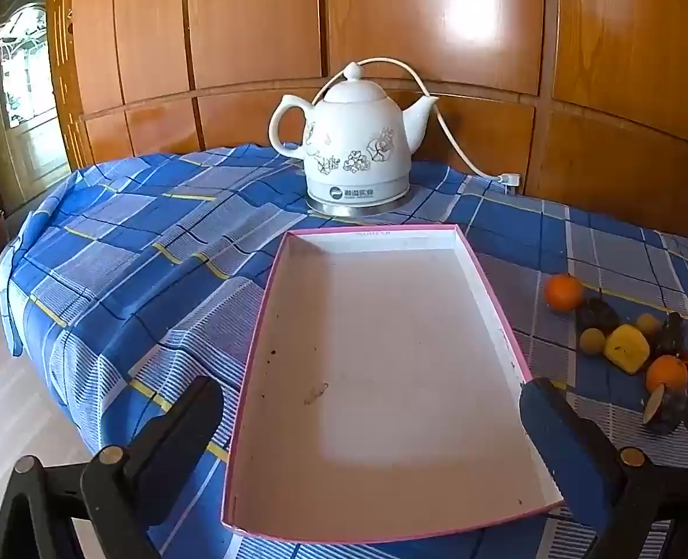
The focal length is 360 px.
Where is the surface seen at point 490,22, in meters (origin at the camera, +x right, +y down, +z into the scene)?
(0.217, -0.396, 0.407)

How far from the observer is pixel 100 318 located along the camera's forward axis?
317mm

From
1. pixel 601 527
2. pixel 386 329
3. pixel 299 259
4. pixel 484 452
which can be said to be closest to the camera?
pixel 601 527

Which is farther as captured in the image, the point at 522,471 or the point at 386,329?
the point at 386,329

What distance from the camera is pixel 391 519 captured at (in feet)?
0.558

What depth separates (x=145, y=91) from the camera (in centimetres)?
81.2

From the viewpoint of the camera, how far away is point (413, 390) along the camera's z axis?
24.4cm

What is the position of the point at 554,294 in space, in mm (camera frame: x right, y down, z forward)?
(196, 15, 291)

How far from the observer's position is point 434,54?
0.480 metres

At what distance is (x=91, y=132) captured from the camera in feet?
3.469

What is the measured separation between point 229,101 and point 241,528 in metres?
0.811

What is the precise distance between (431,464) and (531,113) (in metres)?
0.523

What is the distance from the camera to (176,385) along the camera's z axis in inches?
9.40

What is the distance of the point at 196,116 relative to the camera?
78.7 cm

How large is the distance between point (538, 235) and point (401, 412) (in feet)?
1.049

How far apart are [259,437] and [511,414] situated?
0.174 m

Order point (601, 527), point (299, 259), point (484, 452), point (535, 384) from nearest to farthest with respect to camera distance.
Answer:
point (601, 527) → point (535, 384) → point (484, 452) → point (299, 259)

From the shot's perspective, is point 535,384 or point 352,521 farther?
point 352,521

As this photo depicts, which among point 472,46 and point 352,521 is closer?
point 352,521

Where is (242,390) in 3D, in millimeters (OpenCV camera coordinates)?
(-67, 72, 219)

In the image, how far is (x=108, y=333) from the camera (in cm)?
30.6

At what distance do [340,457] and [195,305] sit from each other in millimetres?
218

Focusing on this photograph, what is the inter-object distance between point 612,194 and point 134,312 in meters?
0.688
